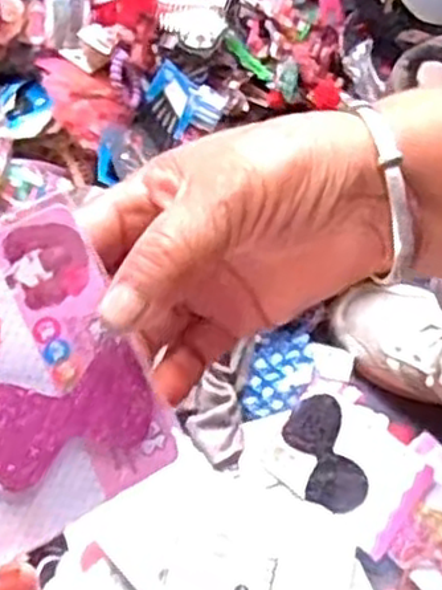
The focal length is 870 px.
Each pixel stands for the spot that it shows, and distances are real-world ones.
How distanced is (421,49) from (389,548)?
463 mm

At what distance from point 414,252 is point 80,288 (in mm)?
116

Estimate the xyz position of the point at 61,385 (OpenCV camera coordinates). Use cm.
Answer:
(-5.0, 2.7, 29.2)

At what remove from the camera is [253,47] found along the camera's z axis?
0.892 meters

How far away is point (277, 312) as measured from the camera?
0.335 m

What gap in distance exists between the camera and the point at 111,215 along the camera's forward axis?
31.0cm

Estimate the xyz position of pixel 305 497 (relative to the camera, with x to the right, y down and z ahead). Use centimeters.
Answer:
(7.0, 16.1, 76.0)

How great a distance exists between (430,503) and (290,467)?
11.9 cm

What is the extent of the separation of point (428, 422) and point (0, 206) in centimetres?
43.7

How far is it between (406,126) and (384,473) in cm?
51.5

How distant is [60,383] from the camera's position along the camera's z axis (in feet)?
0.956

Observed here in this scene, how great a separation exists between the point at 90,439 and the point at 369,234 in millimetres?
116

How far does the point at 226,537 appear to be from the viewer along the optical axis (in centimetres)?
74.2

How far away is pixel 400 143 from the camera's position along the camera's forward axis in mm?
293

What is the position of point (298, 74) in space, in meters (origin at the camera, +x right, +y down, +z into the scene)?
(0.078, -0.223, 0.865)

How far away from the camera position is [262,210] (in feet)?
0.926

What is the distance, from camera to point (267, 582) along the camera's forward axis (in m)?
0.735

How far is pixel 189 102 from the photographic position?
855mm
